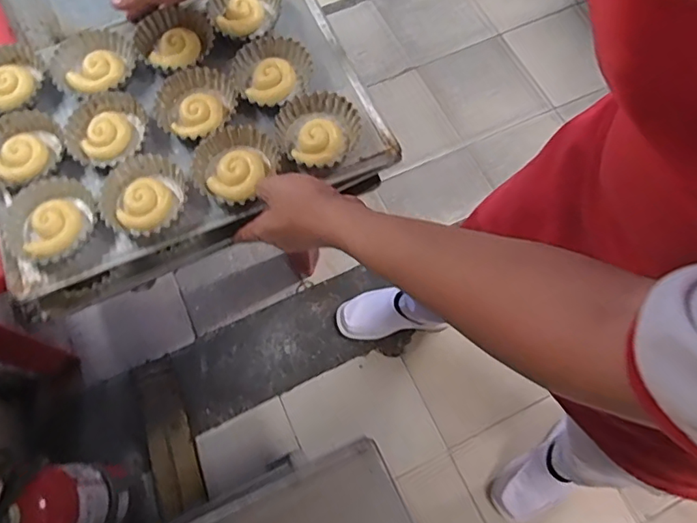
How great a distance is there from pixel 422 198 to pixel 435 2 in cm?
71.4

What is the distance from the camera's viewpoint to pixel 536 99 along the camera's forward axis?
157.0 centimetres

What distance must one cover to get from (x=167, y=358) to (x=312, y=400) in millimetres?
361

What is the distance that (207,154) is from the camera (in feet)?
1.881

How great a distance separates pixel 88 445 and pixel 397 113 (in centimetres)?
117.3

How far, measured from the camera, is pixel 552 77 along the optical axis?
1.602m

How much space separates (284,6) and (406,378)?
2.908 feet

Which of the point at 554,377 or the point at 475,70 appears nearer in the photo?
the point at 554,377

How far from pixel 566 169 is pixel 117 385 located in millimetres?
1146

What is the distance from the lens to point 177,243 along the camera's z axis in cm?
55.0

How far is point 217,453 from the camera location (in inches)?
45.18

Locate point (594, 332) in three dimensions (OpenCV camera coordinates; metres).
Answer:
(0.128, 0.036, 0.292)

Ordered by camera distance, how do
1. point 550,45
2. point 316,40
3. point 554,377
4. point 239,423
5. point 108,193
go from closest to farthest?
point 554,377 → point 108,193 → point 316,40 → point 239,423 → point 550,45

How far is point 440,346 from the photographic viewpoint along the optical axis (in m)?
1.277

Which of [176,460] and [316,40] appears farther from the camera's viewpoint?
[176,460]

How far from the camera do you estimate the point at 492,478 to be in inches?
49.02

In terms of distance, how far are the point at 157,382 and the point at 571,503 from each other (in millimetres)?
987

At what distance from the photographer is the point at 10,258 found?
1.729ft

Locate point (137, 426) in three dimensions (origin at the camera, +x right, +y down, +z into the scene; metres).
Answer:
(-0.507, 0.392, 1.225)

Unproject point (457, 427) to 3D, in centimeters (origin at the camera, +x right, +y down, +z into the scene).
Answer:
(24.3, 37.6, 126.1)

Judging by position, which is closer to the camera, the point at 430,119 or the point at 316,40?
the point at 316,40

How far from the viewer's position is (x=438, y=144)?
1.485 meters

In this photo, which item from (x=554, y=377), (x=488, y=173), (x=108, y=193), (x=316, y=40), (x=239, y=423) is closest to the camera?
(x=554, y=377)
